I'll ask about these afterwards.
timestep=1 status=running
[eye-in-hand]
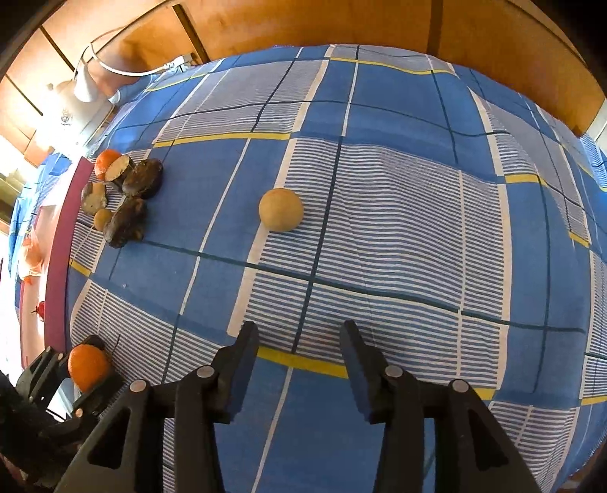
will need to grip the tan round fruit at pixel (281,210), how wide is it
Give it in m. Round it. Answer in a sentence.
The true width of the tan round fruit at pixel (281,210) is 0.03 meters.
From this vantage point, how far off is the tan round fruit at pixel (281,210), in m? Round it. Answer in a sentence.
The tan round fruit at pixel (281,210) sits 0.13 meters from the camera.
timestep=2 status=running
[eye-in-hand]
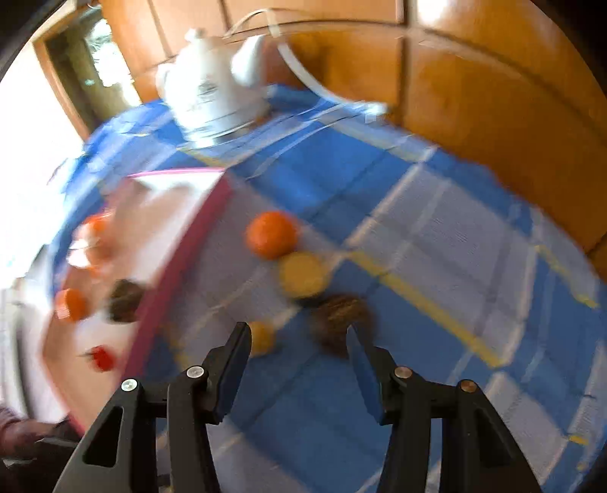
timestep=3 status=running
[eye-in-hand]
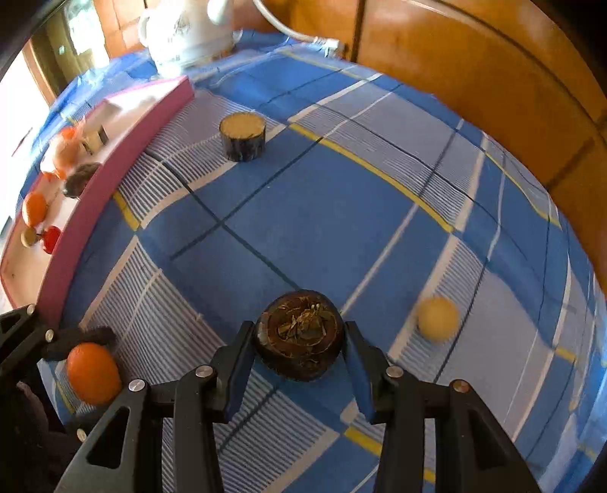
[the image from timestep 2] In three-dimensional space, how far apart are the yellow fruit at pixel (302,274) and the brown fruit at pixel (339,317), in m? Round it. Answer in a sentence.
The distance from the yellow fruit at pixel (302,274) to the brown fruit at pixel (339,317) is 0.04 meters.
